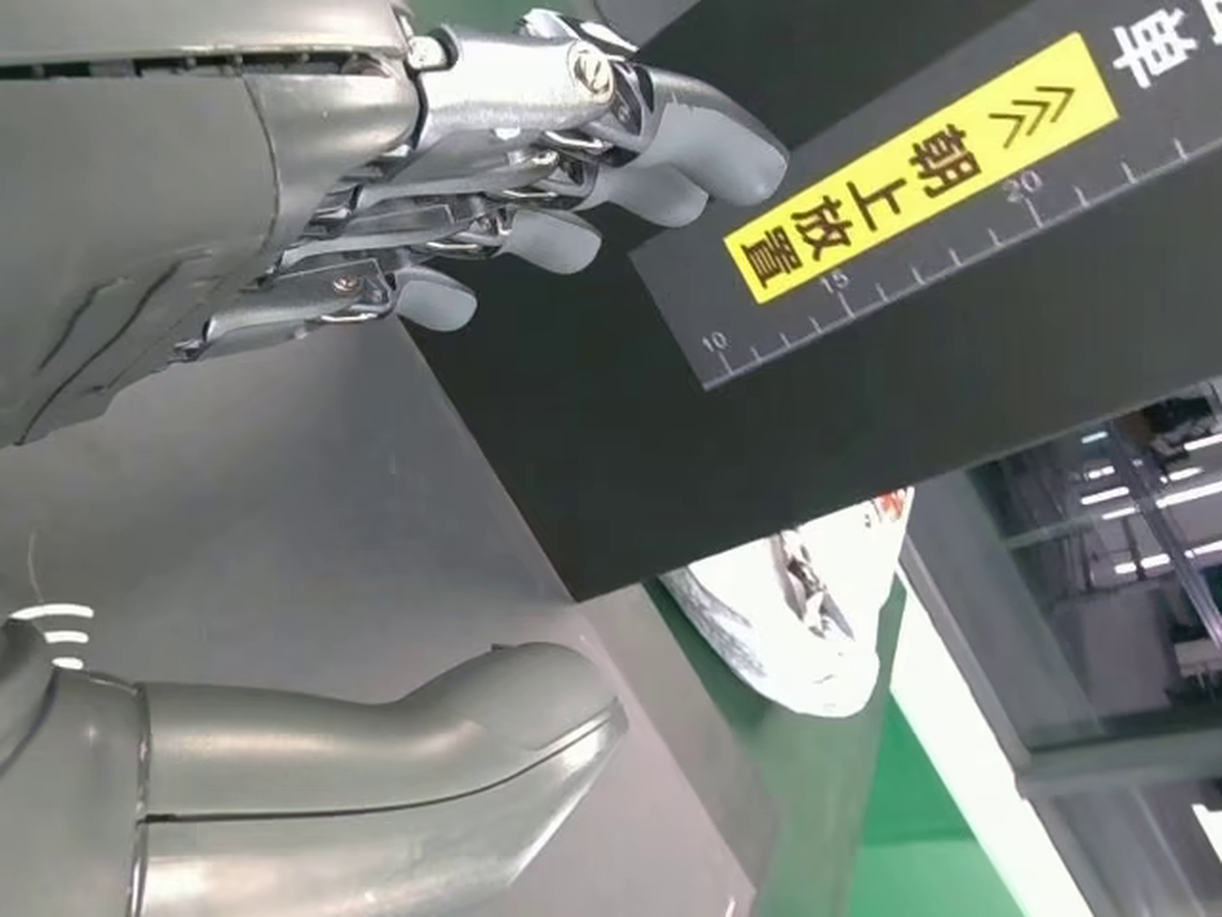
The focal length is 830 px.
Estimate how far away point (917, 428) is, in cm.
24.3
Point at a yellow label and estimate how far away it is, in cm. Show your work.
Location: (1041, 106)
Endpoints: (899, 134), (942, 211)
Apparent size = √((942 - 899)² + (211 - 134)²) = 88 px
Actual size ≈ 2.3 cm
Depth = focal length · actual size / apparent size = 830 · 2.3 / 88 = 21.7 cm
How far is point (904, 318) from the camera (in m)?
0.233
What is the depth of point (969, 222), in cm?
21.5
